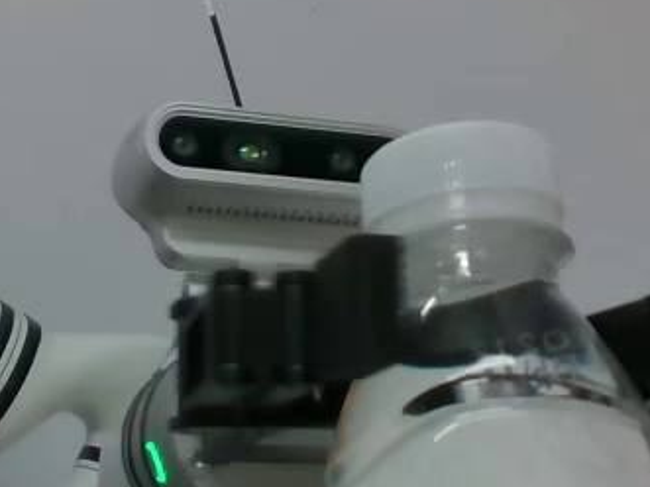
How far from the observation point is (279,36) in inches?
30.83

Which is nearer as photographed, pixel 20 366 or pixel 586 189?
pixel 20 366

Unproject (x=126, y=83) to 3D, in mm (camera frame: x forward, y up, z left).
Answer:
(775, 104, 129)

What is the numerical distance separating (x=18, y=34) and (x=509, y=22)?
317 millimetres

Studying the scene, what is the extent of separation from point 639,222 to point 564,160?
69mm

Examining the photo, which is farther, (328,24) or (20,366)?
(328,24)

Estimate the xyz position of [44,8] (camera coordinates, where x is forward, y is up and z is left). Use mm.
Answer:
(760, 150, 179)

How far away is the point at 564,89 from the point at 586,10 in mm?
51

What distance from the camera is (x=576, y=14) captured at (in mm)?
805

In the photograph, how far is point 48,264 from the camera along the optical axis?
31.02 inches

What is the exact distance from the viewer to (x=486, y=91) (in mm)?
806

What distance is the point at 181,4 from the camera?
0.77 meters

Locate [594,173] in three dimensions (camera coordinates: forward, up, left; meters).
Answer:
(0.825, 0.046, -0.179)

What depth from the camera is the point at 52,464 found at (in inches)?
31.77

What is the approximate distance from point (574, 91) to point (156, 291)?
0.31 metres

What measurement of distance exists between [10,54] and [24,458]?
274 millimetres

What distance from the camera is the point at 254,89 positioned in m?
0.79

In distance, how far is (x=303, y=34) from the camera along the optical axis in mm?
785

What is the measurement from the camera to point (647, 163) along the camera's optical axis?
0.83m

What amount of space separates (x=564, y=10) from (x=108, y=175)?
0.32 meters
